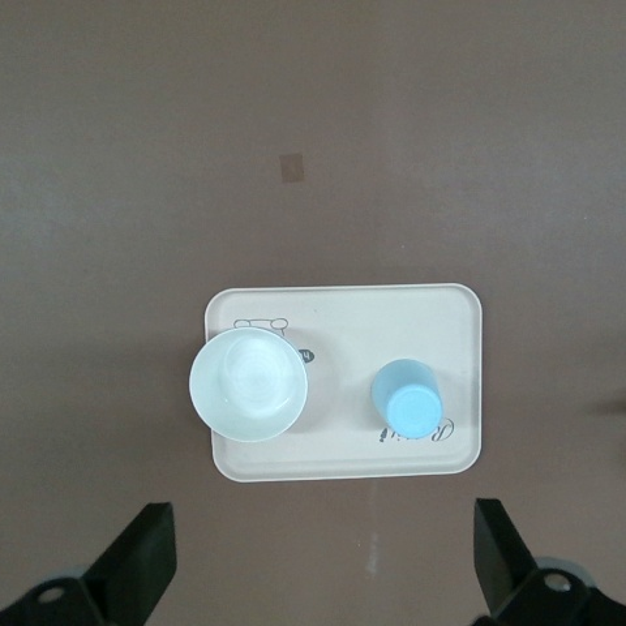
Input: Euclidean distance, fingertips → the tray located at (347, 331)? Report lengths in centimetres. Round it.
Output: 41cm
Input: left/right distance from the fingertips to the light blue cup located at (404, 390)
Report lengths in centimetres. Round it.
Output: Right: 5cm
Input: what's the forward distance to the light blue cup located at (404, 390) from the fingertips along the tool axis
Report lengths in centimetres. Round it.
Output: 32cm
